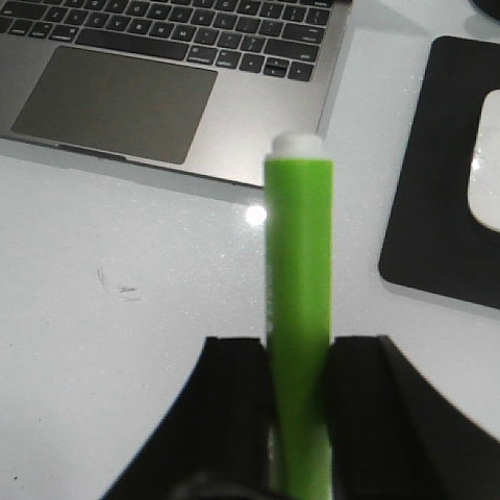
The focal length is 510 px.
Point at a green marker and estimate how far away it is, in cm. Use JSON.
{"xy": [298, 169], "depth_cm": 10.1}
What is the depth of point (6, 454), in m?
0.295
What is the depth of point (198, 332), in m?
0.317
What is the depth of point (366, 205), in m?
0.346
